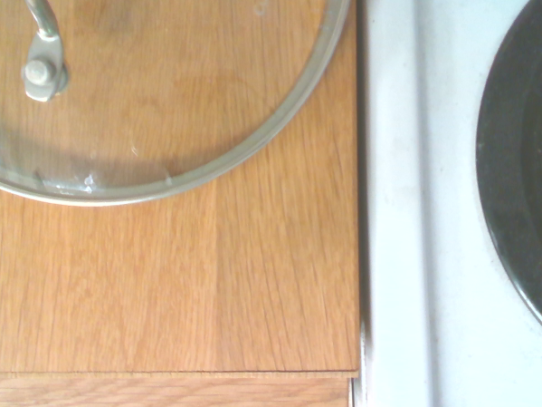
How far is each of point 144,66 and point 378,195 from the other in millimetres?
99

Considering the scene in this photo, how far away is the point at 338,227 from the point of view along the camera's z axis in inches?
7.93

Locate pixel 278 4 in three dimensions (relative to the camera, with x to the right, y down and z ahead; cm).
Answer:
(0.3, -7.4, 20.3)

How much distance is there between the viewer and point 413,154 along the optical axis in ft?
0.670

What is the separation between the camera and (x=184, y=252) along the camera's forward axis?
0.202m

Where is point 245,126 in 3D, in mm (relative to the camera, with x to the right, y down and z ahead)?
(-9, -29, 203)

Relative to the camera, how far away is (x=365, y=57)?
206 millimetres

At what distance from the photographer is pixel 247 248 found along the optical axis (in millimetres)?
201

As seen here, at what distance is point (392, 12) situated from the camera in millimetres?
206

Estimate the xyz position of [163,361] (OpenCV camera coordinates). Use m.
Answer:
(-0.039, 0.057, 0.201)

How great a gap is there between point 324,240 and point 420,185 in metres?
0.041

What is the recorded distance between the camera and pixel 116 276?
0.664 feet

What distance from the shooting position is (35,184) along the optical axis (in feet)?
0.665

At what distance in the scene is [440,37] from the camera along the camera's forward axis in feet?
0.672

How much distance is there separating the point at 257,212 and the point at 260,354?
5.1cm

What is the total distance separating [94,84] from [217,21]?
51mm

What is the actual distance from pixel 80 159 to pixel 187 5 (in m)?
0.069
